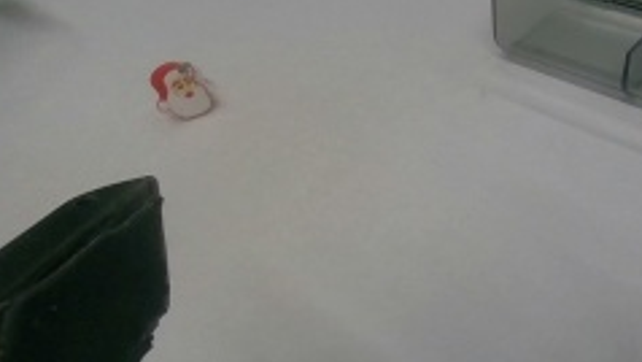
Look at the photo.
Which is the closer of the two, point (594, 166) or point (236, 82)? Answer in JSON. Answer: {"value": "point (594, 166)"}
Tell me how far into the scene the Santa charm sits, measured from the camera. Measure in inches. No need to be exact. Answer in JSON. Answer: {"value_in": 10}
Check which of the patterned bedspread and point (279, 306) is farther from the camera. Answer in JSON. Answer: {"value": null}
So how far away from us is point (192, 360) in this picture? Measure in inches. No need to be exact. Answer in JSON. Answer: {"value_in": 7}
